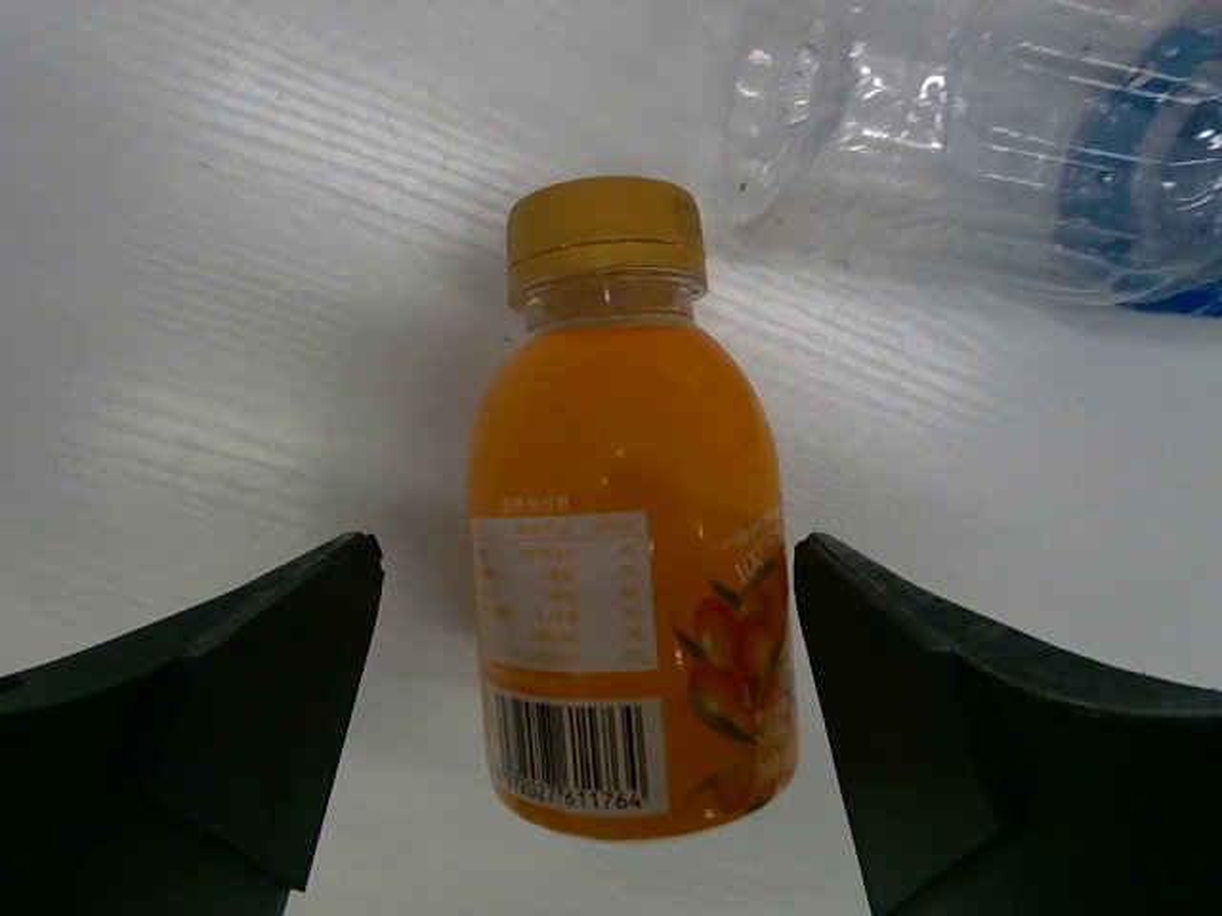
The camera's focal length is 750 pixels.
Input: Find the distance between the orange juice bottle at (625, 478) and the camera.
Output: Approximately 12.3 centimeters.
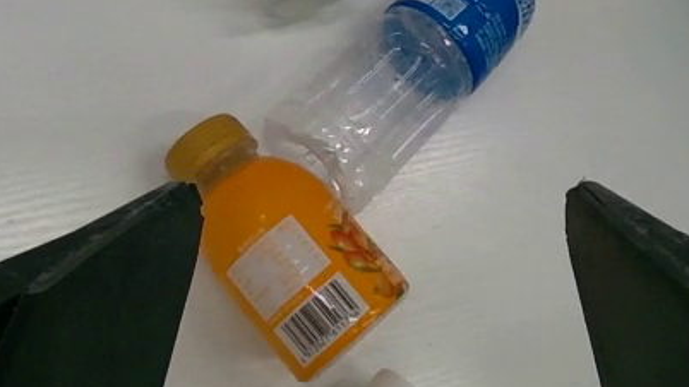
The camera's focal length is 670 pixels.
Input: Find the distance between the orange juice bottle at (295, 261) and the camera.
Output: Approximately 27.0 centimeters.
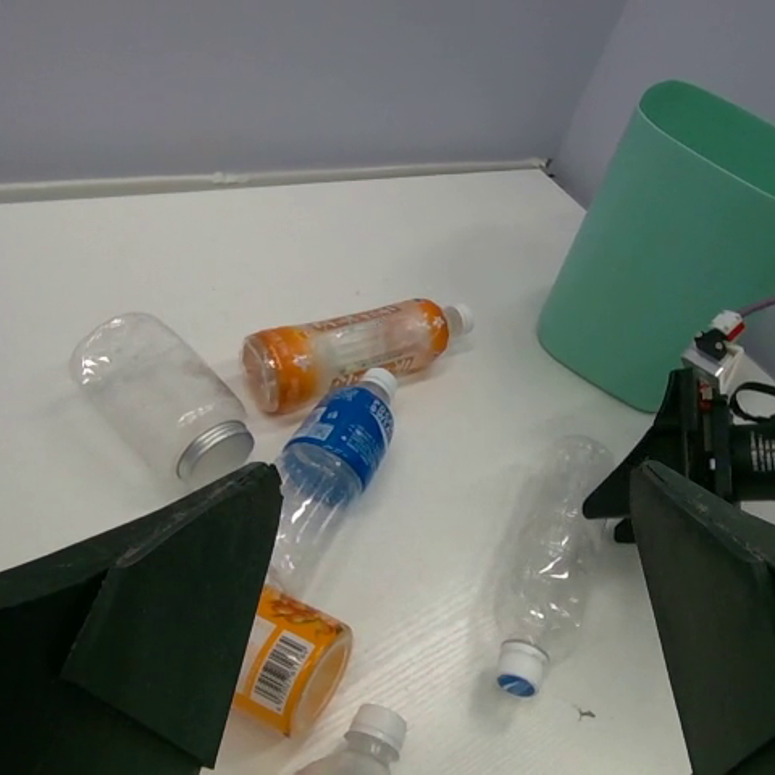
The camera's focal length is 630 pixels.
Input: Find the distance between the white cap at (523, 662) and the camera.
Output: Approximately 40.7 centimeters.
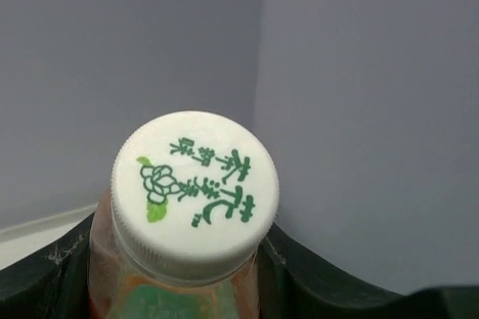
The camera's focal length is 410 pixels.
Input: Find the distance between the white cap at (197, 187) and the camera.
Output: Approximately 7.7 centimeters.
